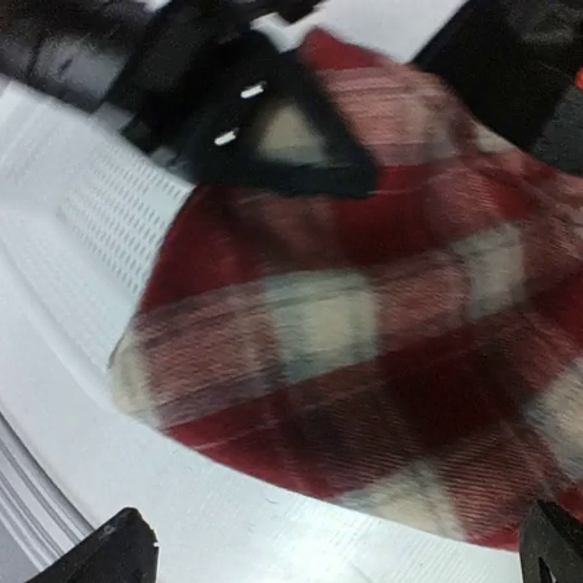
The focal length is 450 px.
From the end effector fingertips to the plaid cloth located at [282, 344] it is 73 mm.
